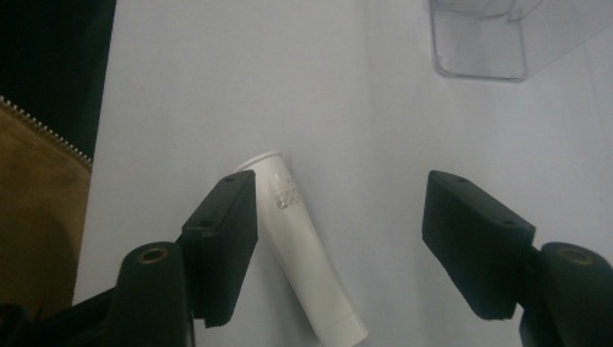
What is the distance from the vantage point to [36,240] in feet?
0.552

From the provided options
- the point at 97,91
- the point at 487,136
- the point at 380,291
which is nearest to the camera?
the point at 380,291

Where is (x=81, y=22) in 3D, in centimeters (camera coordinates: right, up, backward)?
(-14.6, 9.8, -20.3)

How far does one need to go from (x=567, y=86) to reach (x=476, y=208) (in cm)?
17.6

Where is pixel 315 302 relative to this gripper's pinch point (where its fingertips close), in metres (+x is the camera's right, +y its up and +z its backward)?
(-0.005, -0.045, -0.013)

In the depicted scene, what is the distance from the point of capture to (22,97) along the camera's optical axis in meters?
0.171

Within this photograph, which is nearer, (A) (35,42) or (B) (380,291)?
(B) (380,291)

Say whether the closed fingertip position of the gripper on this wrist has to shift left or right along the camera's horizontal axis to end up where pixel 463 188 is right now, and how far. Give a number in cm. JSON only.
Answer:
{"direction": "right", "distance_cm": 3.3}

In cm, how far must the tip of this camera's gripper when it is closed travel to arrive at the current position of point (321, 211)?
4.6

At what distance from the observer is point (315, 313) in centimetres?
12.5

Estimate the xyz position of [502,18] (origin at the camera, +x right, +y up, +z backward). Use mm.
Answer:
(122, 97, -195)

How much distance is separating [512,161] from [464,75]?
56 mm

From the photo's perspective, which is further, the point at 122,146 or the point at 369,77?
the point at 369,77

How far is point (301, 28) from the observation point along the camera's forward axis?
17.8cm

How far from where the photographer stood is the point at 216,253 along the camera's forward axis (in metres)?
0.066

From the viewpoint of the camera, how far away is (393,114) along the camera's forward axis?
17.2 cm

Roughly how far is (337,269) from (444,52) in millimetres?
139

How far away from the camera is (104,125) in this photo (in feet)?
0.508

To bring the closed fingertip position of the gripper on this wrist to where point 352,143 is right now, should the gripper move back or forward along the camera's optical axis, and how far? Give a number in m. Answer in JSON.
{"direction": "forward", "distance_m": 0.054}

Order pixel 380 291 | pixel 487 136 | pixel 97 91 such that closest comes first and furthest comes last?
pixel 380 291 < pixel 487 136 < pixel 97 91

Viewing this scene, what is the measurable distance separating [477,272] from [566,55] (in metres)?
0.196

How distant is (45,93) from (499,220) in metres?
0.229

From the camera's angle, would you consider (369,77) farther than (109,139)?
Yes

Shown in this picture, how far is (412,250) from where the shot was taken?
15.7 centimetres

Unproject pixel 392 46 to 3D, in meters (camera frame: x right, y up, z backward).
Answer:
(0.050, 0.073, -0.182)

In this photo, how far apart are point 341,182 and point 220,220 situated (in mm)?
99

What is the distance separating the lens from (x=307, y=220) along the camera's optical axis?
0.135 m
